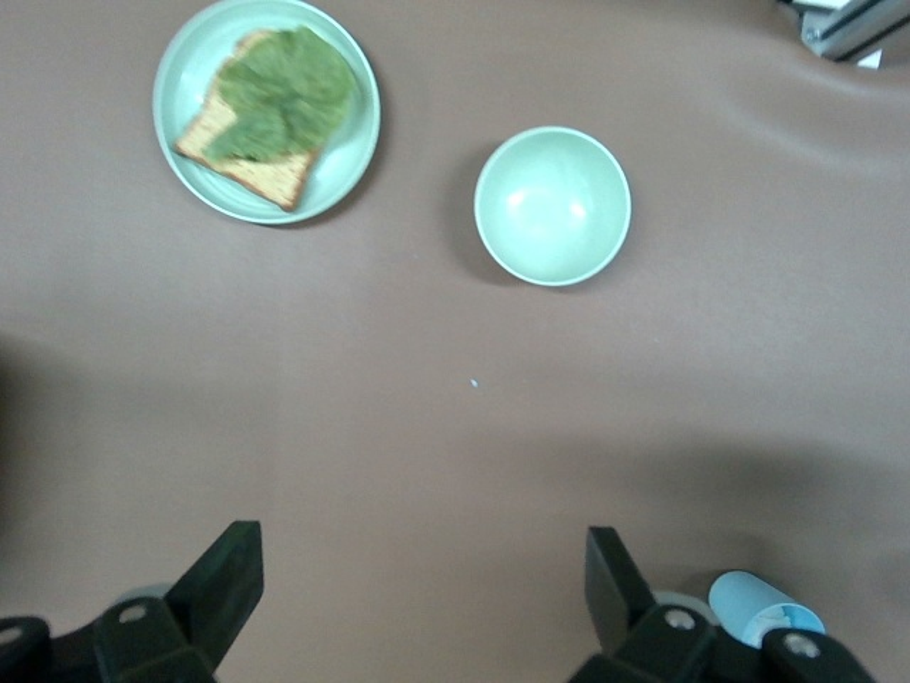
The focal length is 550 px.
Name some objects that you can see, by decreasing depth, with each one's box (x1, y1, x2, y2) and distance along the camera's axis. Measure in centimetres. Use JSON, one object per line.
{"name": "mint green bowl", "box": [475, 127, 631, 286], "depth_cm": 52.2}
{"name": "light blue cup", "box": [708, 571, 825, 649], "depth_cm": 50.8}
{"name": "bread slice", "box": [175, 30, 320, 212], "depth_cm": 50.0}
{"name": "mint green plate", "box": [152, 0, 381, 225], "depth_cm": 50.0}
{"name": "green lettuce leaf", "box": [205, 27, 354, 162], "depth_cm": 48.9}

